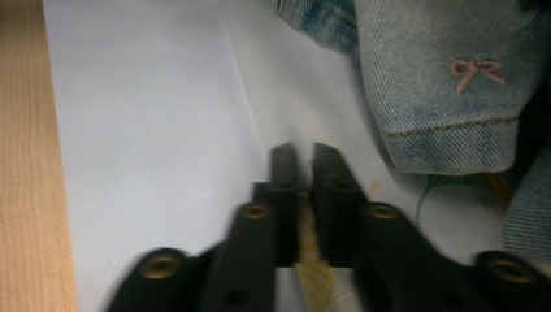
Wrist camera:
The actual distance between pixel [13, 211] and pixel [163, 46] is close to 99 mm.
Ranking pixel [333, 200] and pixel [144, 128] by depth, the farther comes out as pixel [144, 128].
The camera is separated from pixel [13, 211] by 115 mm.
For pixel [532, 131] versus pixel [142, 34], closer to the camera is pixel [532, 131].
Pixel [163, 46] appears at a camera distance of 148 mm.
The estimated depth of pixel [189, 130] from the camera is 130 mm.
